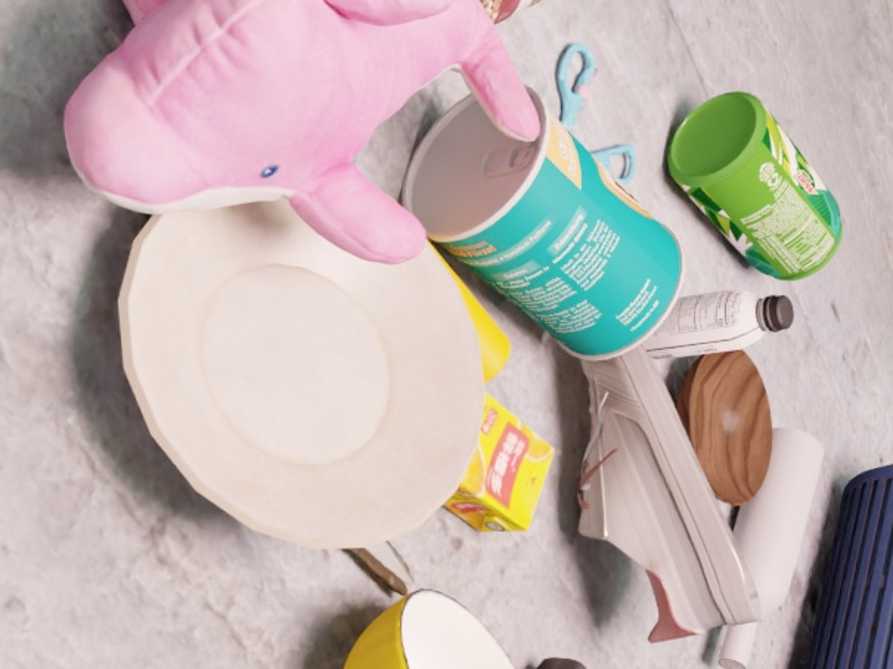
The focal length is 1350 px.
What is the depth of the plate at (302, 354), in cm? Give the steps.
Edges: (124, 373), (482, 373)
True size ≈ 17.0 cm
Size in the image = 482 - 124 = 358 px
Depth = focal length × true size / size in the image = 1350 × 17.0 / 358 = 64.1 cm
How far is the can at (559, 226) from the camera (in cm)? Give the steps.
Edges: (438, 119), (650, 335)
True size ≈ 17.6 cm
Size in the image = √((650 - 438)² + (335 - 119)²) = 303 px
Depth = focal length × true size / size in the image = 1350 × 17.6 / 303 = 78.4 cm
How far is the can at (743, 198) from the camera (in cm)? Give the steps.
Edges: (691, 110), (821, 268)
True size ≈ 15.4 cm
Size in the image = √((821 - 691)² + (268 - 110)²) = 205 px
Depth = focal length × true size / size in the image = 1350 × 15.4 / 205 = 101.4 cm
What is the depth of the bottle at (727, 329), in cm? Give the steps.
Edges: (642, 344), (793, 321)
True size ≈ 10.4 cm
Size in the image = √((793 - 642)² + (344 - 321)²) = 153 px
Depth = focal length × true size / size in the image = 1350 × 10.4 / 153 = 91.8 cm
